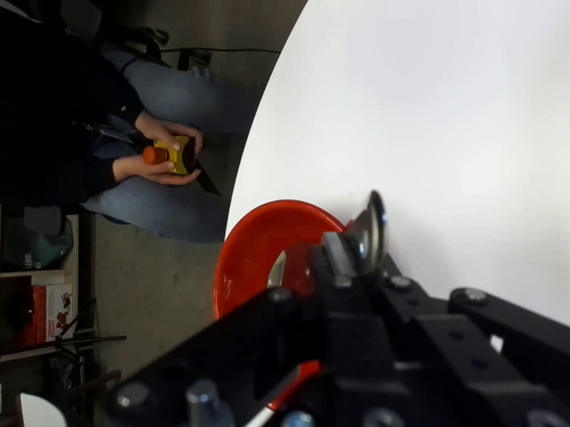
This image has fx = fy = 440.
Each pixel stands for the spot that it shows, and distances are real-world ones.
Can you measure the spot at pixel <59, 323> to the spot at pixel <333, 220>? 196.5 centimetres.
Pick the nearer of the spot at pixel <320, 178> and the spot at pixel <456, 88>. The spot at pixel <456, 88>.
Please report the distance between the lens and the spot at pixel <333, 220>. 30.8 centimetres.
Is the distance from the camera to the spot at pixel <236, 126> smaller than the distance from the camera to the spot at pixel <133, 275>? Yes.
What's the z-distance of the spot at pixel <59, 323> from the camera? 190.0 centimetres.
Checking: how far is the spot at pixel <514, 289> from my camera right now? 28.9 centimetres.
